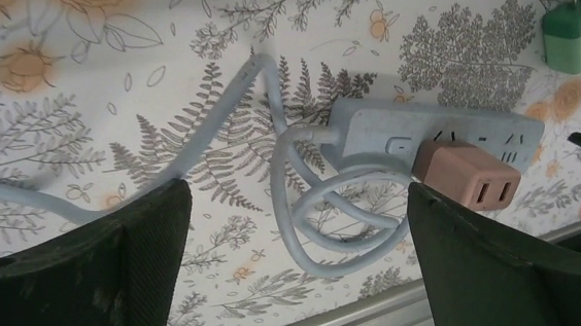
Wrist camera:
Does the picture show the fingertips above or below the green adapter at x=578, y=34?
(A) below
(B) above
(A) below
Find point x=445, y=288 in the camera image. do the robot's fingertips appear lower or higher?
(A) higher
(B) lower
(A) higher
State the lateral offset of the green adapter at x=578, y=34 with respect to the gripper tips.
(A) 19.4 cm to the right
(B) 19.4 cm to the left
(A) 19.4 cm to the right
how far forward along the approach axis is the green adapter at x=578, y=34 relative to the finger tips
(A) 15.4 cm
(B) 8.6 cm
(A) 15.4 cm
